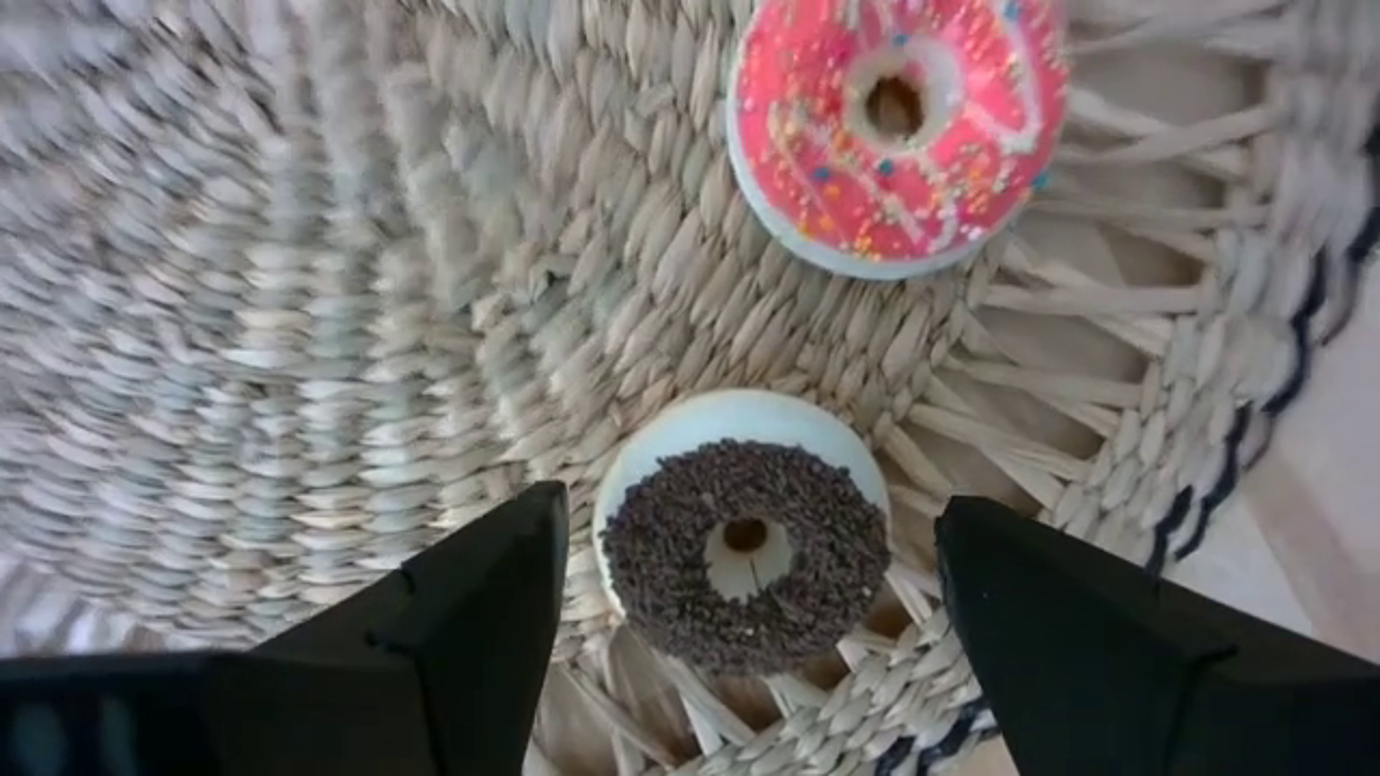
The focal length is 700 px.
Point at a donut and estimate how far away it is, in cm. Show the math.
Position in the image: (898, 95)
Endpoints: (729, 139), (1055, 139)
Size in the image = 1055 − 729 = 326 px
Physical size ≈ 4.6 cm
Depth = focal length × physical size / size in the image = 700 × 4.6 / 326 = 9.9 cm
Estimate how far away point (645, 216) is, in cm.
11.8
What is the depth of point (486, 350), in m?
0.125
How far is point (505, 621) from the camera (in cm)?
7.7
